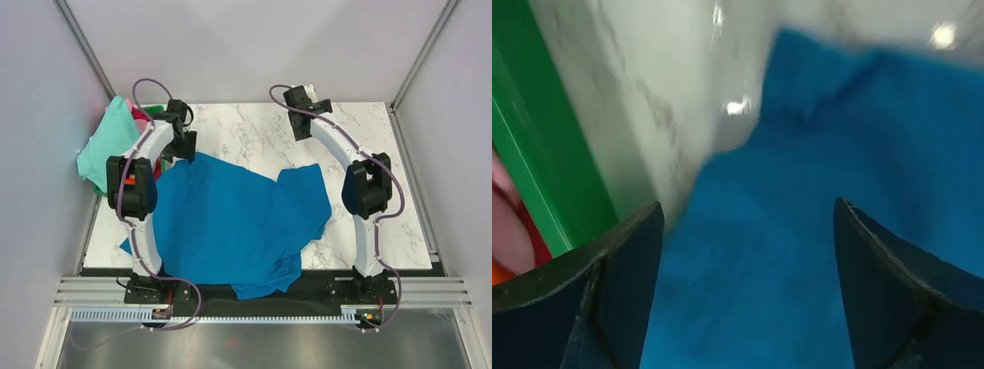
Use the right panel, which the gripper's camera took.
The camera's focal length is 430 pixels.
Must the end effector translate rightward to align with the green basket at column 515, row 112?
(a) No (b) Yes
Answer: a
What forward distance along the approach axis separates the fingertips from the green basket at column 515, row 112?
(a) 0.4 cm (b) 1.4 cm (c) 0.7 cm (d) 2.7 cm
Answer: d
